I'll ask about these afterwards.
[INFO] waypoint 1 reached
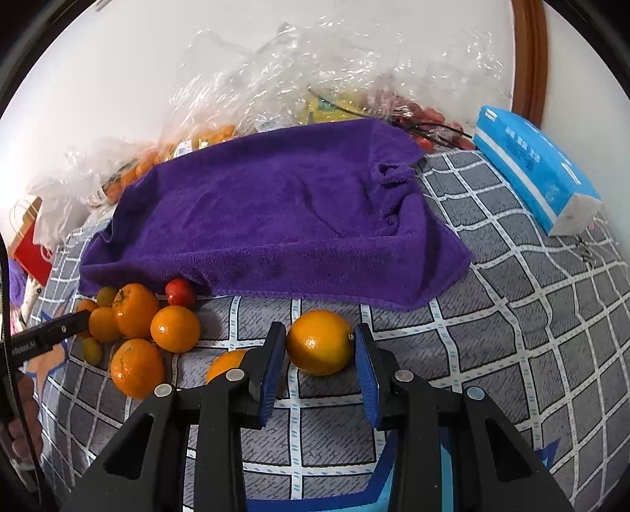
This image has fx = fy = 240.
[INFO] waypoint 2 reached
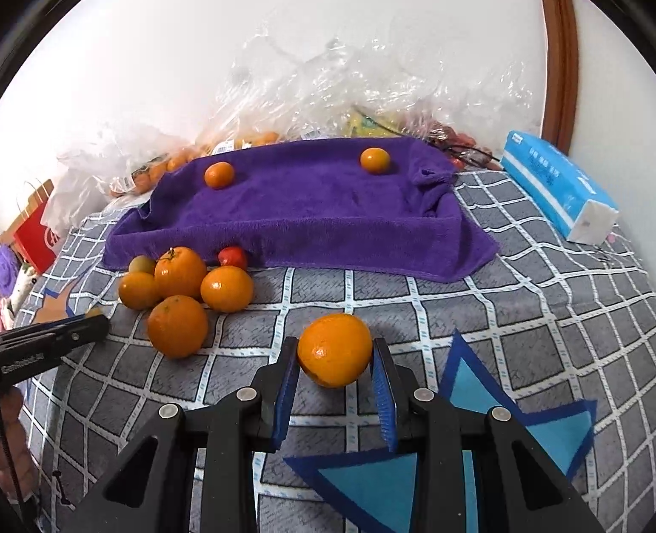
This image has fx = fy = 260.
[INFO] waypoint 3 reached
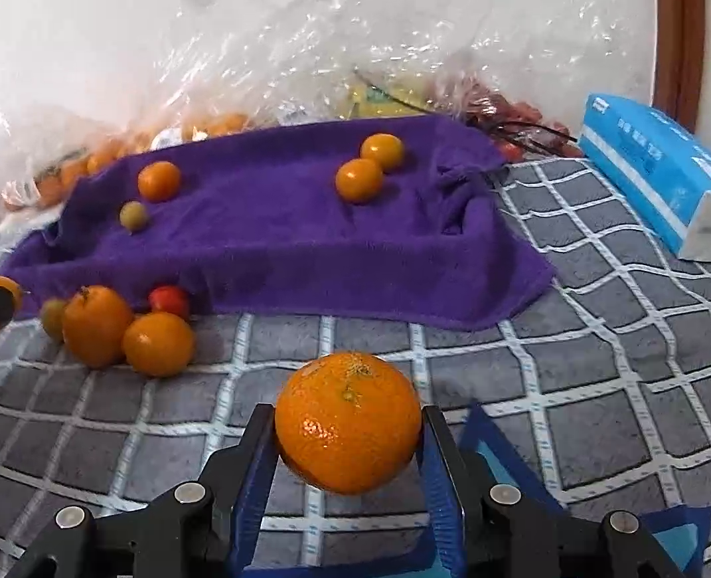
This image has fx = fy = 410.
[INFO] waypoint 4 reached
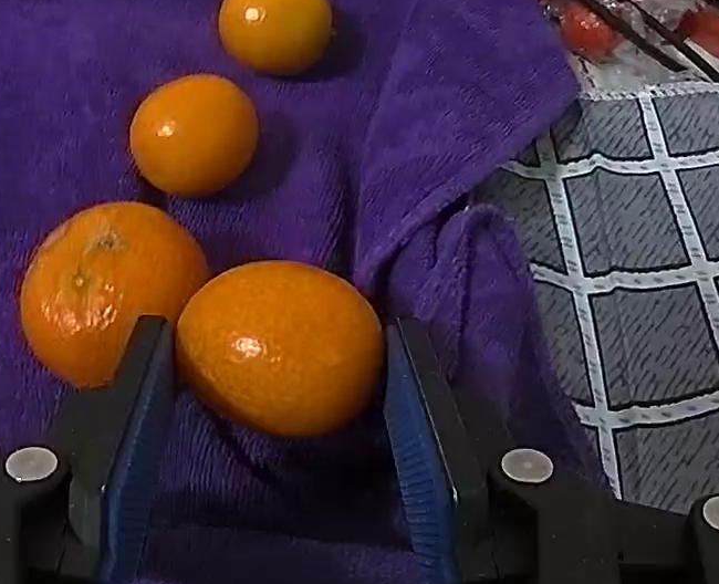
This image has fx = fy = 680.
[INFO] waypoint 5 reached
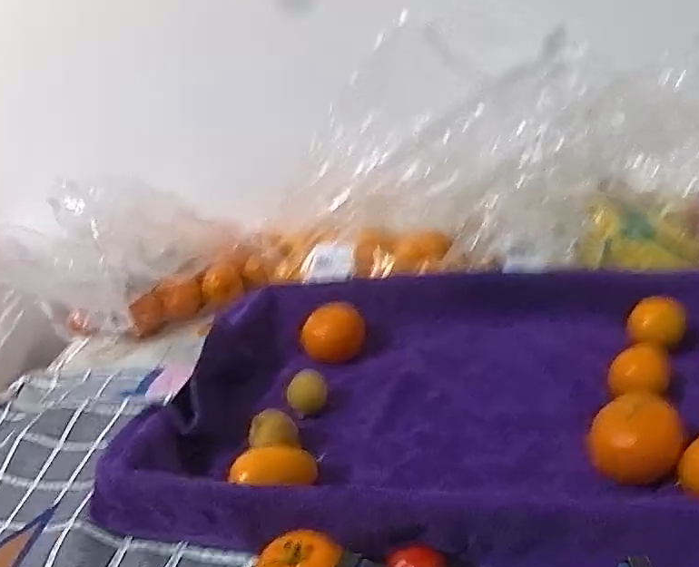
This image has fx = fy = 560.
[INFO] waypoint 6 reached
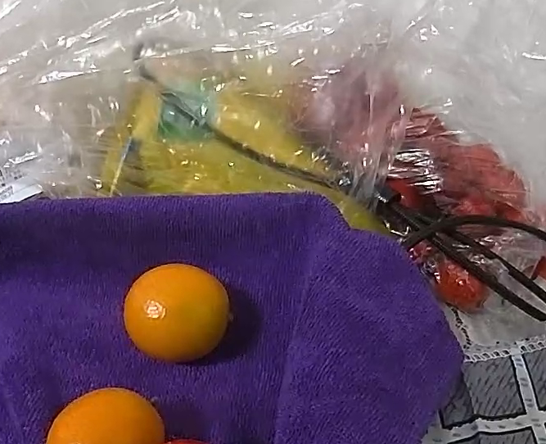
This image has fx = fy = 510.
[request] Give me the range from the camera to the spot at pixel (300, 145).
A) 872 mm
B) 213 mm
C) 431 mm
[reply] B)
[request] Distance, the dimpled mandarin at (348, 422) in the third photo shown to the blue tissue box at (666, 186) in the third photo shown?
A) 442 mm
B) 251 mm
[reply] B)
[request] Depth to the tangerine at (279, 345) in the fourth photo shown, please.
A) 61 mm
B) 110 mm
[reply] B)
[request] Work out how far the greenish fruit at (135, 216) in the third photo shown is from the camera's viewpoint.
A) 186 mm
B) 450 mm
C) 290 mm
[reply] C)
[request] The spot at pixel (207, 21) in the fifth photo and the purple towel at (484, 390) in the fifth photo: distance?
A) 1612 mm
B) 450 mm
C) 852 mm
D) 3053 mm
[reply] B)
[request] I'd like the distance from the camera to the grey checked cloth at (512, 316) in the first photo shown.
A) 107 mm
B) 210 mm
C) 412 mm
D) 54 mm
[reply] A)
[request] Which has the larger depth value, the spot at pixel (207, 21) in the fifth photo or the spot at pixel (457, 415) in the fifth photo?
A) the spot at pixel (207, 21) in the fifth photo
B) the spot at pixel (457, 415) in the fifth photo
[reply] A)
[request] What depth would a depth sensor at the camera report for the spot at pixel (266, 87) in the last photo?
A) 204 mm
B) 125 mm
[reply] A)
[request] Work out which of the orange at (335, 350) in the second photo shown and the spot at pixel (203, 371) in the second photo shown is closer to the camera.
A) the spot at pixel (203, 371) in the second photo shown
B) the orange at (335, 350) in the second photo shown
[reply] B)
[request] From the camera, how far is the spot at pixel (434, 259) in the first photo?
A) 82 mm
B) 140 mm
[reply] B)
